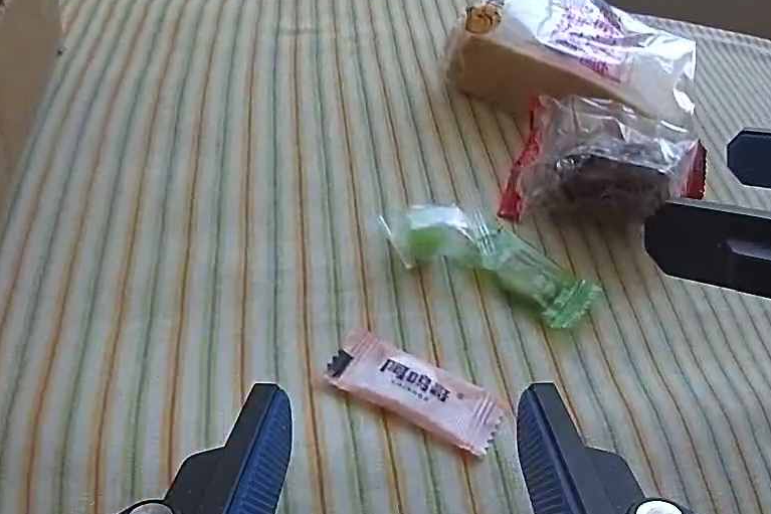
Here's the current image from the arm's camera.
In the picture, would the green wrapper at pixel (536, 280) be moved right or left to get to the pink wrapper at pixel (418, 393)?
left
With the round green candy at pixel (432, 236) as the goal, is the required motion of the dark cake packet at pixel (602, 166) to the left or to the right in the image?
left
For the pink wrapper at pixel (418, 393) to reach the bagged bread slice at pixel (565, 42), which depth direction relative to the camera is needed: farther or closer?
farther
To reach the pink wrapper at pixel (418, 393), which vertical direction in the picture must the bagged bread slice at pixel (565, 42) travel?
down
